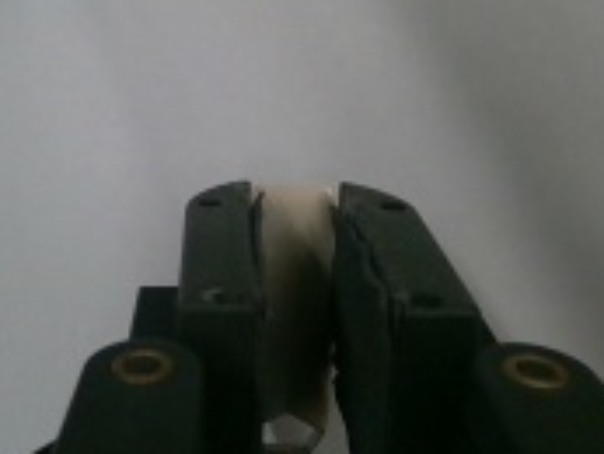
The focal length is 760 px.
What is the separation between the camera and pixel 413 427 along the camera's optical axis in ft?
0.25

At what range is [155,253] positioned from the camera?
0.12 m

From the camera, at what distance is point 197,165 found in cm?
12.8

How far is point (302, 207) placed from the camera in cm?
10.6

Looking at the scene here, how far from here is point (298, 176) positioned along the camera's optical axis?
0.13m

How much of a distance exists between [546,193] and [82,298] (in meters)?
0.08

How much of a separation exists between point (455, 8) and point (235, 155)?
49 mm

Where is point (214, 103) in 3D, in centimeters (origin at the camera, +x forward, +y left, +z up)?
(13.1, 1.6, 2.2)

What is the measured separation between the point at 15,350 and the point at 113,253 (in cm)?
2.2

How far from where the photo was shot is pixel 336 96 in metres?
0.13

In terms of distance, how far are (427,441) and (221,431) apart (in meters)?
0.02

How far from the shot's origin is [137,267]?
0.402ft

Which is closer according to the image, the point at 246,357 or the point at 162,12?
the point at 246,357

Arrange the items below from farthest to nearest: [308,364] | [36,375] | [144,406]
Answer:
1. [36,375]
2. [308,364]
3. [144,406]

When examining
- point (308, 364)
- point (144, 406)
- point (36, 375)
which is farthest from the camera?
point (36, 375)

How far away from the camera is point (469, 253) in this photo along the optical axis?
0.417ft

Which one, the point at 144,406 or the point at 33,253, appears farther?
the point at 33,253

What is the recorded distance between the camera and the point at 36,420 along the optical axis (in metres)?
0.12

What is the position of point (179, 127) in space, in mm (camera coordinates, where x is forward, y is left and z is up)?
(130, 21, 17)

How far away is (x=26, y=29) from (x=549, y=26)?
3.73 inches

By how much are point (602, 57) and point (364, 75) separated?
0.137ft

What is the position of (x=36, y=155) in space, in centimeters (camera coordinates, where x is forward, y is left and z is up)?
(12.7, 4.6, 1.2)
